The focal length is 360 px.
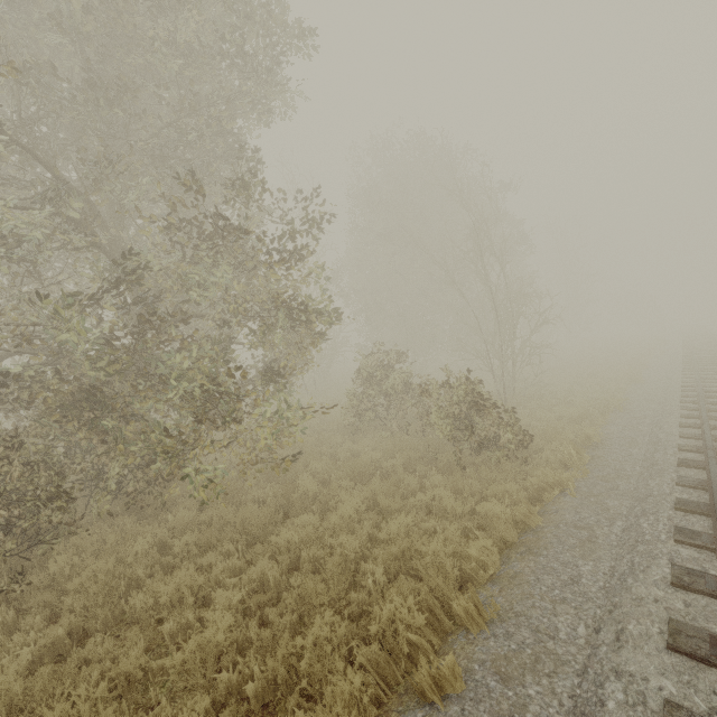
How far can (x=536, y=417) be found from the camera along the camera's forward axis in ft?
40.5

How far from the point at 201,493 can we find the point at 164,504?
2441 millimetres

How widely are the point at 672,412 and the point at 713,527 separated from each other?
7.01 m

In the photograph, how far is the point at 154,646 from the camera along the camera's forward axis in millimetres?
4613

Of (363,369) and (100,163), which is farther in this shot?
(363,369)

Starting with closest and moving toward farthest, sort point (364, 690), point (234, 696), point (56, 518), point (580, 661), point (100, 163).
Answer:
1. point (580, 661)
2. point (364, 690)
3. point (234, 696)
4. point (56, 518)
5. point (100, 163)

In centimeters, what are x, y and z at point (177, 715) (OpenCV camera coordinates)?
(-180, 356, 357)

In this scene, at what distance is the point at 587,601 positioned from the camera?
406cm

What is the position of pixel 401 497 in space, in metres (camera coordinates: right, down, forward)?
(0.94, 3.03, 7.80)

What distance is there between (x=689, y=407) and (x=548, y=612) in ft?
33.5

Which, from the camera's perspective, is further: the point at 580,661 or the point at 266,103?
the point at 266,103

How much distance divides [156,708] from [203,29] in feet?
39.4

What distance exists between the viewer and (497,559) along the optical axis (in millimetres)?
5117

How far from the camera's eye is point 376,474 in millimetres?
9211

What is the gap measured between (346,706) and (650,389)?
16123mm

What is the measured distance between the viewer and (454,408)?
8945mm

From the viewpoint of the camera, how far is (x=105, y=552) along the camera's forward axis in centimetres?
600

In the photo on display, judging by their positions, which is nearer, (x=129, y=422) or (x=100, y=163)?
(x=129, y=422)

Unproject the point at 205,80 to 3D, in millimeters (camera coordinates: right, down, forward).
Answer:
(-3499, -6370, 8203)

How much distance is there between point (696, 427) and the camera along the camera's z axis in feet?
29.1

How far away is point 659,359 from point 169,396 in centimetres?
2740

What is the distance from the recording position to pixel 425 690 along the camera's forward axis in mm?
3400

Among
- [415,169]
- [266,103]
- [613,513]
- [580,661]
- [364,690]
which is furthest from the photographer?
[415,169]
